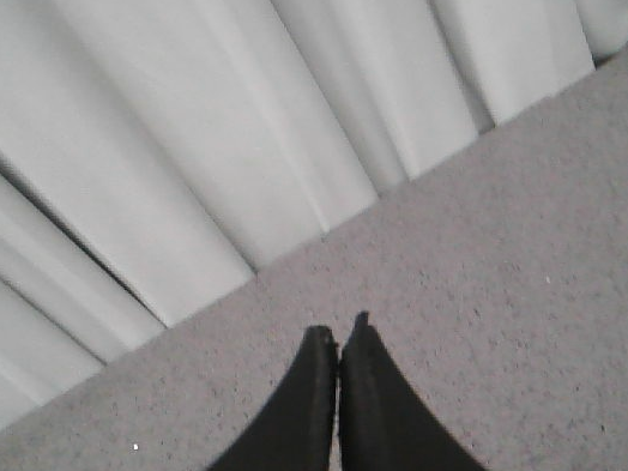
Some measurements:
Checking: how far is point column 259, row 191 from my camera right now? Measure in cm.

59.2 centimetres

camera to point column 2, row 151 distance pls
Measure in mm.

459 millimetres

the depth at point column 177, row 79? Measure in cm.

50.9 centimetres

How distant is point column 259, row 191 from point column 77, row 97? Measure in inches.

7.5 inches

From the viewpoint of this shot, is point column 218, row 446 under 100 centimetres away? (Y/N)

Y

